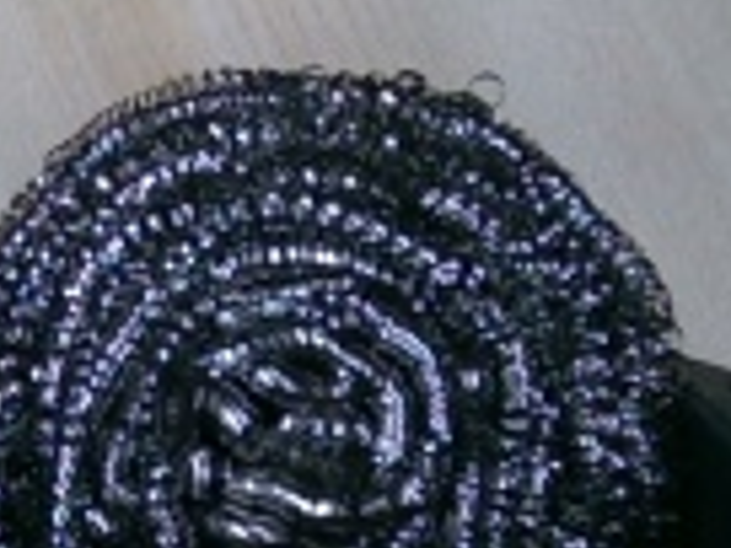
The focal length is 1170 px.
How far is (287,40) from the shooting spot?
0.145 metres

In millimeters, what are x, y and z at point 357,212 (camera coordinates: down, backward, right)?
(-4, -71, -1)

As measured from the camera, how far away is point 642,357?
75 mm

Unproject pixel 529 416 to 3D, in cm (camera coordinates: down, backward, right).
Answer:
(0.8, -7.1, 0.9)

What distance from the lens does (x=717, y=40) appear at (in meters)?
0.151

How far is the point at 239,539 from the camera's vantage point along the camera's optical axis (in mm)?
67

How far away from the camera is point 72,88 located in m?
0.141

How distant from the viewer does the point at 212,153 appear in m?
0.072

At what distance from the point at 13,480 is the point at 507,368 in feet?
0.101

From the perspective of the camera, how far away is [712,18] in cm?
15.1

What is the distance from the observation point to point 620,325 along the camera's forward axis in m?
0.074

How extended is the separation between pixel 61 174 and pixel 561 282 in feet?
0.103

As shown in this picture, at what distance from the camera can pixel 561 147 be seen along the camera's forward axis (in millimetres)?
148

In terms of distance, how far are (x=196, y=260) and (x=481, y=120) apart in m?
0.020

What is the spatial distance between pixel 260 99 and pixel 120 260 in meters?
0.014

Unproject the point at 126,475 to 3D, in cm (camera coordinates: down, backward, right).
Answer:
(1.2, -6.8, -1.4)

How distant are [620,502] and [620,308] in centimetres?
1.2
